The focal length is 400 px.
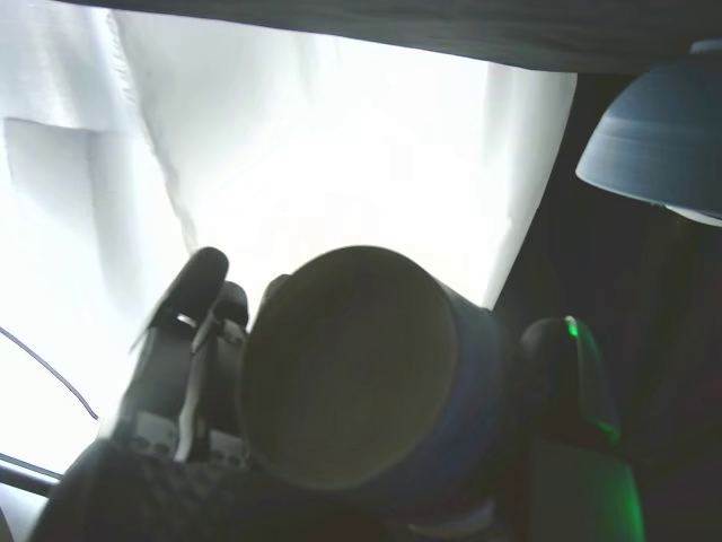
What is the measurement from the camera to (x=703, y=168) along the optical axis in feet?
0.457

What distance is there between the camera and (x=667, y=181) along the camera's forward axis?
0.145 meters

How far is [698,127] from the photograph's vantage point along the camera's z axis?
144 mm

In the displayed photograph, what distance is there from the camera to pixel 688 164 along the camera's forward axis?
0.143m
